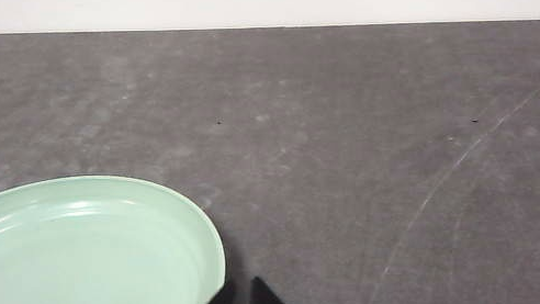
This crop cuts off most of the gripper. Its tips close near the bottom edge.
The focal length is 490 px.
end-effector offset to the green plate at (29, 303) = 12 centimetres left; 10 centimetres down; 13 centimetres forward
